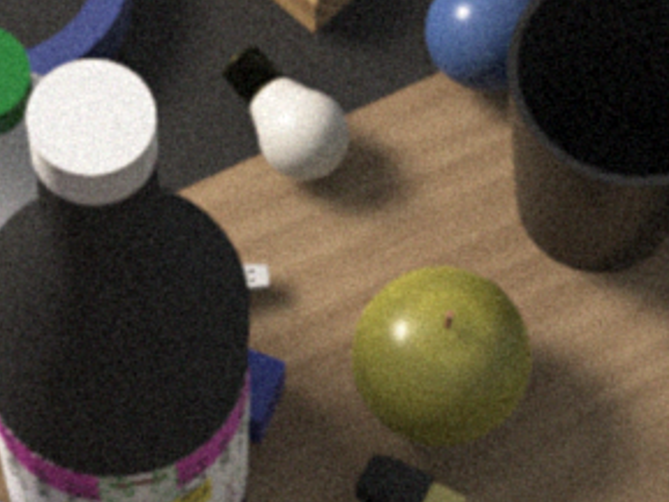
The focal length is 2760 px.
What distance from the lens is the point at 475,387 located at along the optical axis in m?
0.90

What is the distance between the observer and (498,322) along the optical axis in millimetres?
907

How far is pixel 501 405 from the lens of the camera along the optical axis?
0.91 meters

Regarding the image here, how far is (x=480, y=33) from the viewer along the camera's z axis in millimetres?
963

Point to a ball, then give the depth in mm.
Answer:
(475,28), 964 mm

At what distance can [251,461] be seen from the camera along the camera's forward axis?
3.082 feet

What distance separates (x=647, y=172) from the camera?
3.228 ft
